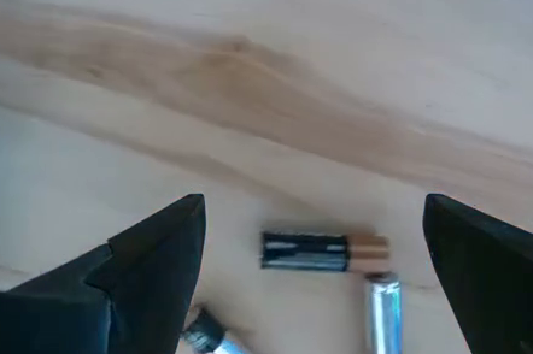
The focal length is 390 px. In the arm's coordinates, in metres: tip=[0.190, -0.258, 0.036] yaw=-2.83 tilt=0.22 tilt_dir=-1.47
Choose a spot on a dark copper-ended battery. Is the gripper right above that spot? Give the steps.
Dark copper-ended battery: pixel (312, 252)
Going straight down, the gripper lands at: (299, 181)
Offset right in the picture ≈ 0.005 m
Offset up in the picture ≈ -0.027 m
Picture right, in the arm's axes = (cos(yaw), sin(yaw)) = (cos(-2.83), sin(-2.83)) = (-0.952, -0.307)
Picture up, in the arm's axes = (-sin(yaw), cos(yaw)) = (0.307, -0.952)
Move = offset right × picture right + offset up × picture up = 0.005 × (-0.952, -0.307) + (-0.027) × (0.307, -0.952) = (-0.013, 0.024) m
Target = tip + move = (0.190, -0.258) + (-0.013, 0.024) = (0.177, -0.234) m
Length of the move = √((-0.013)² + 0.024²) = 0.027 m
Lined up (within 0.02 m)? 0.027 ≥ 0.02, so no
